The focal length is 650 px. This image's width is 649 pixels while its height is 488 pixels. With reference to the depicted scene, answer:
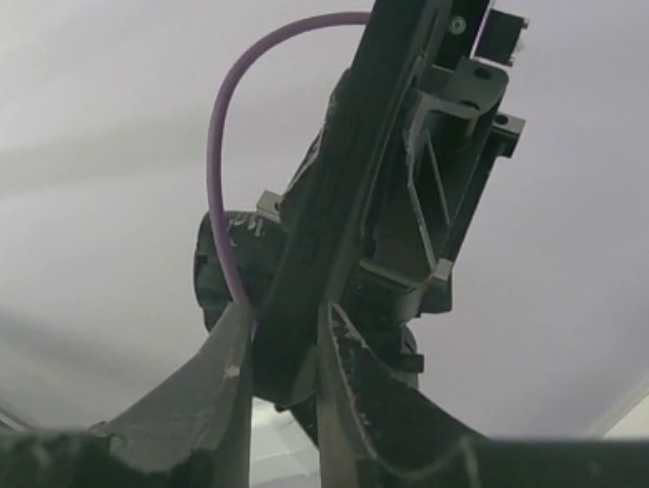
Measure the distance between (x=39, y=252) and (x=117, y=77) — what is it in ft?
0.729

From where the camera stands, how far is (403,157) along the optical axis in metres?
0.182

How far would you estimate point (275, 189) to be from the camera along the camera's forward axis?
2.282 ft

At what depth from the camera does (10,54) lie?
0.656 meters

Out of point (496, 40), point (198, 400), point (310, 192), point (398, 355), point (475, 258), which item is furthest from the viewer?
point (475, 258)

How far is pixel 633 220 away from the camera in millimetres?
711

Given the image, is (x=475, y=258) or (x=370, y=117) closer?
(x=370, y=117)

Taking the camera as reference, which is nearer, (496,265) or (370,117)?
(370,117)

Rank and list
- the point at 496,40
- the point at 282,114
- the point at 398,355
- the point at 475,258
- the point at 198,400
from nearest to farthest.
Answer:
the point at 198,400 < the point at 496,40 < the point at 398,355 < the point at 282,114 < the point at 475,258

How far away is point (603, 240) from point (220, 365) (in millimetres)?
694

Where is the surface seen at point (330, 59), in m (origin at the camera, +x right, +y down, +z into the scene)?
(0.005, -0.186, 0.652)

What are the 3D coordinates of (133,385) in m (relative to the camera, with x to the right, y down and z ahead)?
(-0.231, 0.171, 0.777)

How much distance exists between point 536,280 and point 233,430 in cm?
69.5

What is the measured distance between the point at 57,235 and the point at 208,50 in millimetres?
270

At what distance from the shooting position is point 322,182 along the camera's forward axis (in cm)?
14.7

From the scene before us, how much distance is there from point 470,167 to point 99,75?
0.527 m

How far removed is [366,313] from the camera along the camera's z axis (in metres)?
0.339

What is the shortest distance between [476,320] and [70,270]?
46.7 centimetres

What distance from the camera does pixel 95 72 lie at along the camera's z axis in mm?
660

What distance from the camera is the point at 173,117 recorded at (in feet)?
2.211

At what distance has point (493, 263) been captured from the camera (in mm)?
727

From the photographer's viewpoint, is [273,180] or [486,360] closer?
[273,180]

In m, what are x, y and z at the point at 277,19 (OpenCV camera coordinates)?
(-0.048, -0.224, 0.642)
